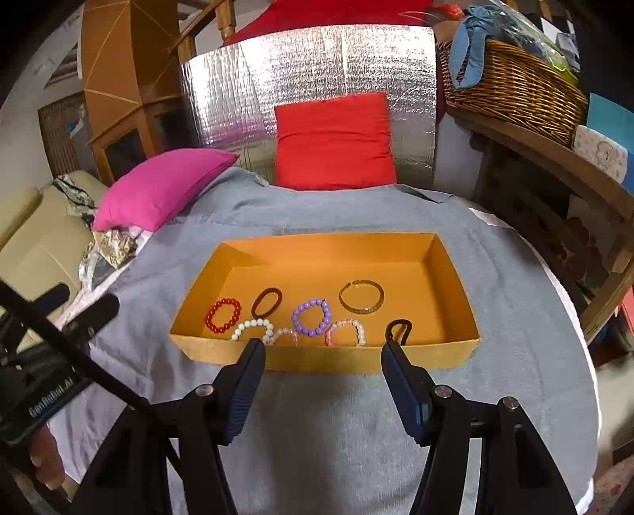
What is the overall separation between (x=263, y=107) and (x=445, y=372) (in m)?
1.000

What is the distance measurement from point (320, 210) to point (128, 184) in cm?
53.8

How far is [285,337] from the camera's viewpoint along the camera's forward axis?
307mm

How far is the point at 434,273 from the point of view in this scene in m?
0.355

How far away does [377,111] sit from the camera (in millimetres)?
681

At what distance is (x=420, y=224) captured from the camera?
1.567 feet

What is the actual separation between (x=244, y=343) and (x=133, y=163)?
1030mm

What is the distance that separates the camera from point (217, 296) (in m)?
0.385

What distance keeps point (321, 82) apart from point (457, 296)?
2.797ft

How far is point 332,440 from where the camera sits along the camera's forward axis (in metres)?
0.213

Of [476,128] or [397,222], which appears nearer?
[397,222]

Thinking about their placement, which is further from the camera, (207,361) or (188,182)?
(188,182)

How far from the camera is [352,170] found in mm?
702

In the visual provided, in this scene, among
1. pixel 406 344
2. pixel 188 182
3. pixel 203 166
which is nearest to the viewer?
pixel 406 344

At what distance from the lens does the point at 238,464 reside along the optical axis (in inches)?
7.69

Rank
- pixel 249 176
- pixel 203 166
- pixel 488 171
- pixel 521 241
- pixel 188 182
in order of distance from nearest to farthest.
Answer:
1. pixel 521 241
2. pixel 188 182
3. pixel 203 166
4. pixel 249 176
5. pixel 488 171

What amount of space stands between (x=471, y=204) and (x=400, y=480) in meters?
0.703

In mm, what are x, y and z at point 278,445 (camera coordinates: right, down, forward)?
(-45, 176, 212)

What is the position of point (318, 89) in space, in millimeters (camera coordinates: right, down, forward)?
(-9, -695, 693)

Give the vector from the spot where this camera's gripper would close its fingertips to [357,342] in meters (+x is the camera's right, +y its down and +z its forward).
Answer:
(0.043, 0.042, 0.164)

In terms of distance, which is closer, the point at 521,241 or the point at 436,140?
the point at 521,241

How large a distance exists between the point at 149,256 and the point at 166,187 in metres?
0.183

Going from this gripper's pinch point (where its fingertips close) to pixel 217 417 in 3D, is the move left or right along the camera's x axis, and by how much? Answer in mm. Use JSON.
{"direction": "left", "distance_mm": 35}

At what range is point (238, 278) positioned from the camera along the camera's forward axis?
412 millimetres

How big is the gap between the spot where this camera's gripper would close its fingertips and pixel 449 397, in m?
0.074

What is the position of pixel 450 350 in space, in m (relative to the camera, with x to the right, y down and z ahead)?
(0.133, 0.073, 0.219)

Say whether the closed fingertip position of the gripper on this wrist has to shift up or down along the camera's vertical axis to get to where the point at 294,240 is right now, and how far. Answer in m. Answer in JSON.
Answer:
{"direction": "up", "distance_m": 0.098}
